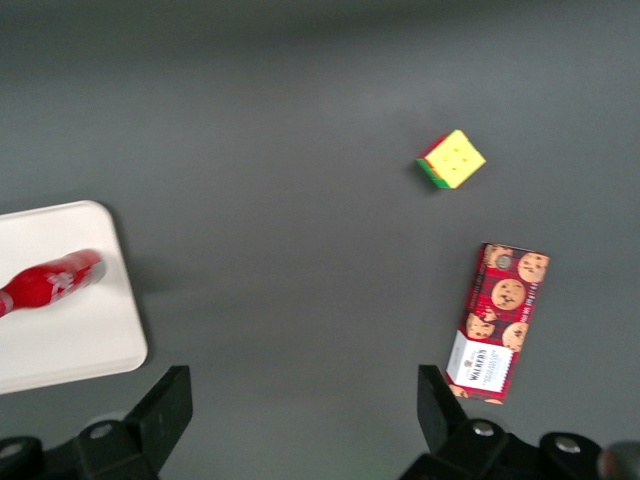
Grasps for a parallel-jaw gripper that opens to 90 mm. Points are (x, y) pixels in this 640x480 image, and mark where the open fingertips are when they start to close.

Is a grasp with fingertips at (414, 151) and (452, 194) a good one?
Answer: Yes

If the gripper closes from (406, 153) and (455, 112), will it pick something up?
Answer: No

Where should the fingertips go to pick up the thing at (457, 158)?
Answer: [[445, 192], [446, 127]]

